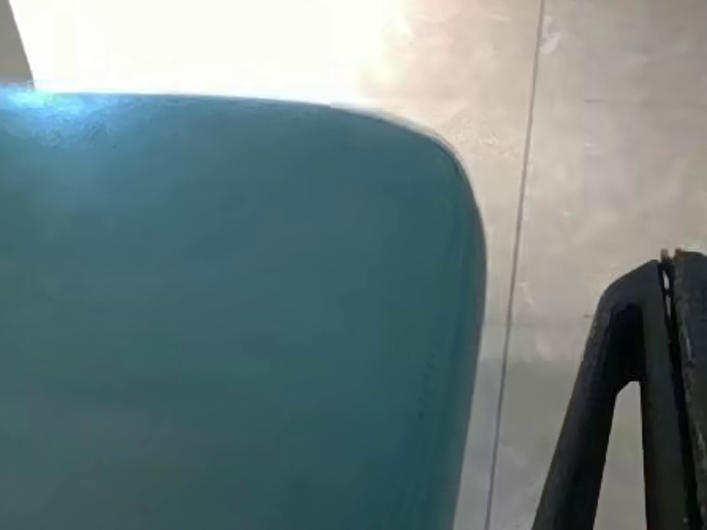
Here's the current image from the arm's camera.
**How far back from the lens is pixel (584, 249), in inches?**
55.9in

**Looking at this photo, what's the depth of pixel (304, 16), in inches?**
82.6in

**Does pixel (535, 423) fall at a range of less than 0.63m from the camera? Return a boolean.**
false

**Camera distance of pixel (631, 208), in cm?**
149.5cm

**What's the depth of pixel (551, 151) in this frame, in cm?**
164.5cm

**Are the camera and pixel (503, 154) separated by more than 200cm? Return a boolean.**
false

